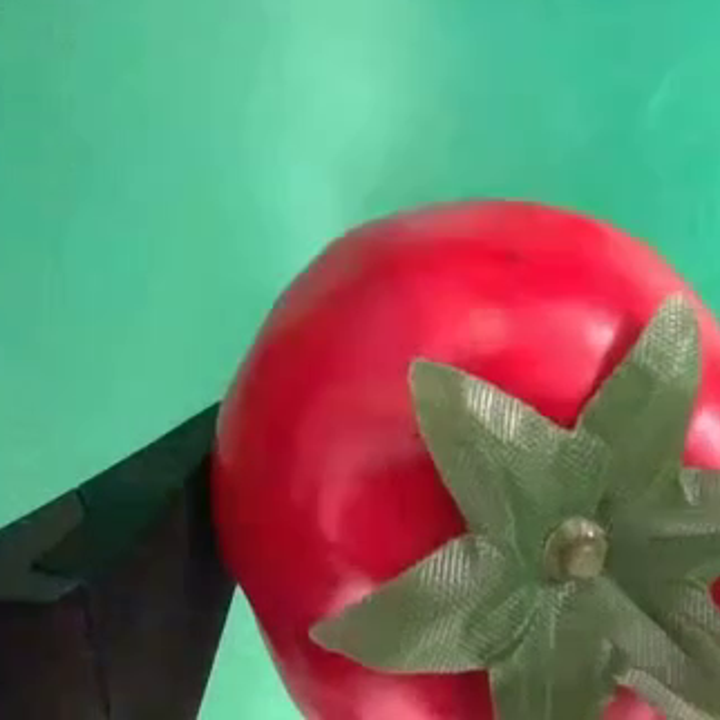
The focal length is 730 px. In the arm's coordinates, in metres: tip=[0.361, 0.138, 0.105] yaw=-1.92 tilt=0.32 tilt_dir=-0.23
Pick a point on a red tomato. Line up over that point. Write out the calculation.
Red tomato: pixel (488, 452)
Spot straight below the gripper: (504, 440)
Gap right in the picture: about -0.004 m
Gap up in the picture: about 0.007 m
Picture right, in the arm's axes = (cos(yaw), sin(yaw)) = (cos(-1.92), sin(-1.92)) = (-0.342, -0.940)
Picture up, in the arm's axes = (-sin(yaw), cos(yaw)) = (0.940, -0.342)
Move = gap right * picture right + gap up * picture up = -0.004 * (-0.342, -0.940) + 0.007 * (0.940, -0.342) = (0.008, 0.001) m
New position = tip + move = (0.361, 0.138) + (0.008, 0.001) = (0.369, 0.139) m
Distance to move = sqrt(0.008^2 + 0.001^2) = 0.008 m
Already lined up (within 0.02 m)? 0.008 < 0.02, so yes
